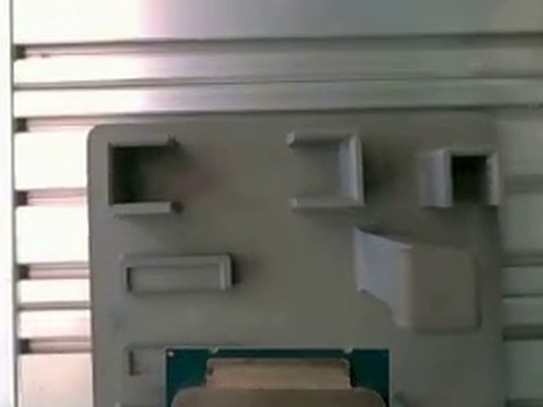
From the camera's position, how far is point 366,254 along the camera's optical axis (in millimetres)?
401

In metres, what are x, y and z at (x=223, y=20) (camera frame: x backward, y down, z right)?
(-0.420, -0.100, -0.026)

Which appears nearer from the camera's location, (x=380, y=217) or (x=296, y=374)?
(x=296, y=374)

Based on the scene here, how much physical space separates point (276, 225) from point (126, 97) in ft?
0.35

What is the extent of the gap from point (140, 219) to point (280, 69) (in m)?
0.11

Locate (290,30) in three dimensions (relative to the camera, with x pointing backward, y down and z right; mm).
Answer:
(-422, -95, 10)

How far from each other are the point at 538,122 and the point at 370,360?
0.30 m

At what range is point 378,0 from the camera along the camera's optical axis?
0.42m

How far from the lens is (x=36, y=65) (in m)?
0.42

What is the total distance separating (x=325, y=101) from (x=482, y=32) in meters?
0.10

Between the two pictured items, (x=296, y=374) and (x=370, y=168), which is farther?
(x=370, y=168)

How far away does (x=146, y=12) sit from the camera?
41.8 cm

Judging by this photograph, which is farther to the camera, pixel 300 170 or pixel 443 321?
pixel 300 170

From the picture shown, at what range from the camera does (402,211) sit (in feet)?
1.38

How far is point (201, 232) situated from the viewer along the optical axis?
0.41 meters

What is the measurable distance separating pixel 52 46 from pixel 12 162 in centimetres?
6.7

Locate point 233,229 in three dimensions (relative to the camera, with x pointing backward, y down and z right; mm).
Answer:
(-416, 13, -21)

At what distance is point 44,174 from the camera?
41.8 centimetres

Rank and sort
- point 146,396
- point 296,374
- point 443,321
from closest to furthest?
1. point 296,374
2. point 443,321
3. point 146,396

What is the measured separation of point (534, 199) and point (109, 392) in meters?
0.25

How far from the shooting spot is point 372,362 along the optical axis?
0.569ft

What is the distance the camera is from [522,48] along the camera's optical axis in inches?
16.92

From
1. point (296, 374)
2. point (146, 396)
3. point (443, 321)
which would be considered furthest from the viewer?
point (146, 396)
